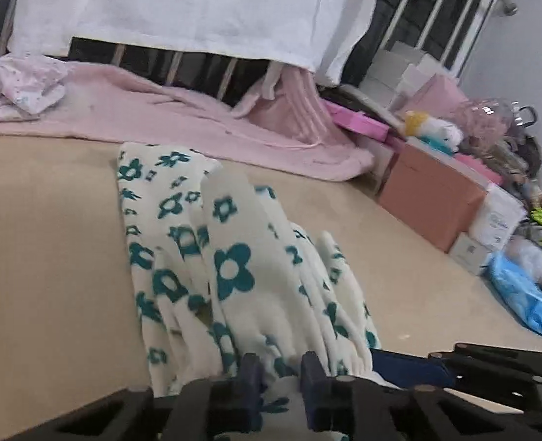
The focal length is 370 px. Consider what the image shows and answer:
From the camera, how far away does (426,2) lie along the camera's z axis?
0.934 metres

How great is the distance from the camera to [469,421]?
0.070 metres

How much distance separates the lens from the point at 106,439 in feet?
0.203

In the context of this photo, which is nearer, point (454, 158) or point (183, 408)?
point (183, 408)

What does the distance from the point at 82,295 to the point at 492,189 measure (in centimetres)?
58.5

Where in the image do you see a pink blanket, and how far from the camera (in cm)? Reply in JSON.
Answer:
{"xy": [182, 116], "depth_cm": 65.7}

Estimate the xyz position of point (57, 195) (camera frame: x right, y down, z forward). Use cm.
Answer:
(-19.3, -2.9, 29.2)

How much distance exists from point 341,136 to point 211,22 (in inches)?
14.74

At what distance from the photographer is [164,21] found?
64.2 cm

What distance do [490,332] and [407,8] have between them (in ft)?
3.177

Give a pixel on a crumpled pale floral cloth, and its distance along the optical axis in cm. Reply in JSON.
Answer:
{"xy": [11, 89], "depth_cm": 35.7}

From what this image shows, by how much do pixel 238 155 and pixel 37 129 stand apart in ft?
1.027

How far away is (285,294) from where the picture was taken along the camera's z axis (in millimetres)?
159

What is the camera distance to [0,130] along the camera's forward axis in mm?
359

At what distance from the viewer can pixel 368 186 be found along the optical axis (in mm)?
764

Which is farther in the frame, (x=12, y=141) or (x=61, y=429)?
(x=12, y=141)

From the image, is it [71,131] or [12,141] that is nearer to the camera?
[12,141]

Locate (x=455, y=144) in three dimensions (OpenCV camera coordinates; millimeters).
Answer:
(343, -155, 625)

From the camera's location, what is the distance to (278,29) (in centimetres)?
71.0
